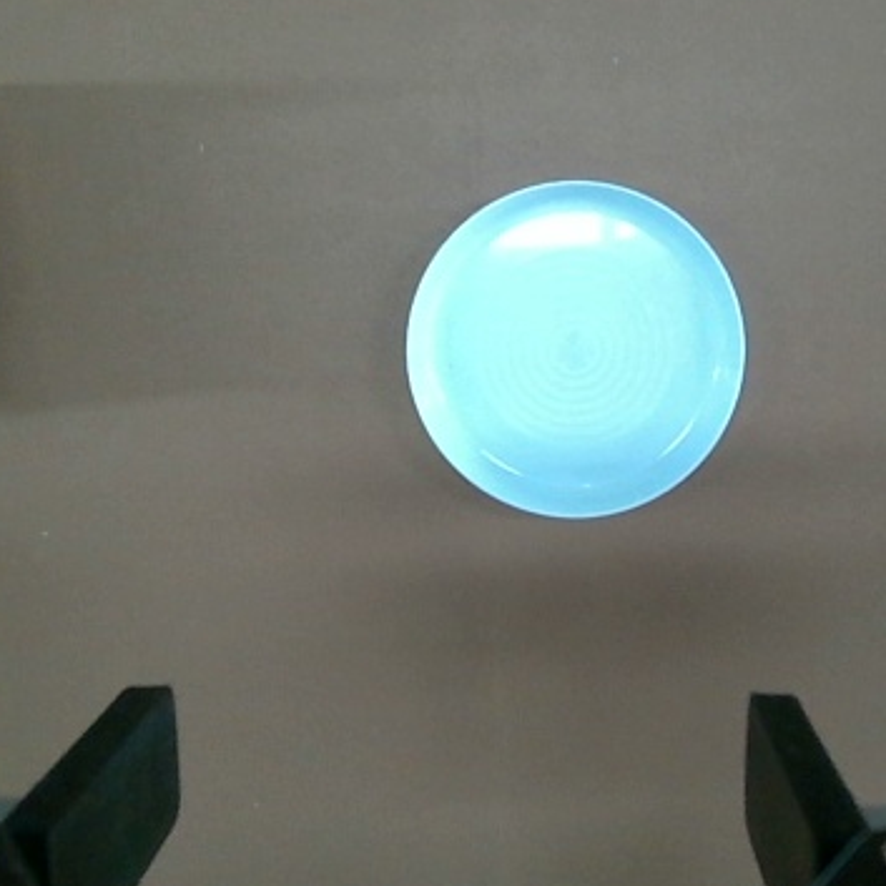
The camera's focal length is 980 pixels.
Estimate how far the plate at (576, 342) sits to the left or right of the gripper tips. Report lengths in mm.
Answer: right: 37 mm
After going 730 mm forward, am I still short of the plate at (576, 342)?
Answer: no
